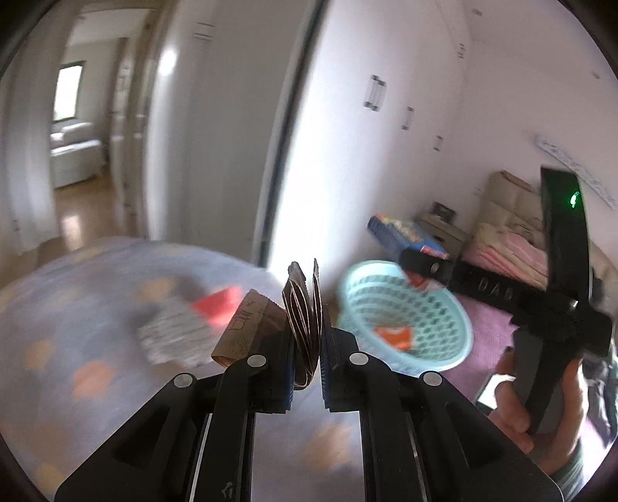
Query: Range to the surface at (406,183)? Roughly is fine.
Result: 54 inches
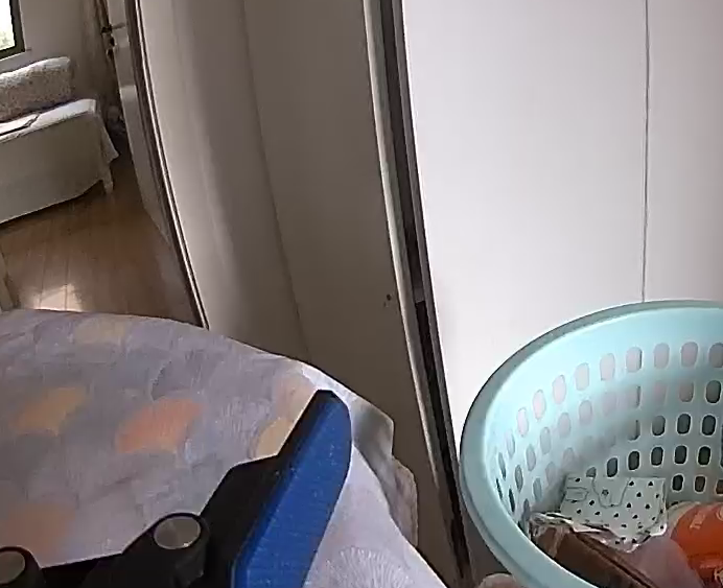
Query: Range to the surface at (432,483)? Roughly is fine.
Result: 34 inches
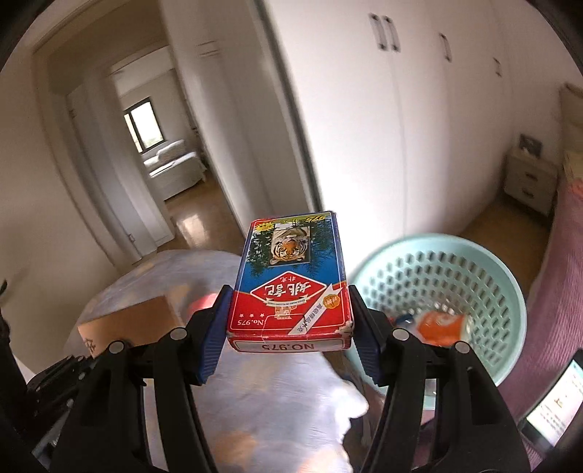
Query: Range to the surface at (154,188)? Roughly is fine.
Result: 86 inches
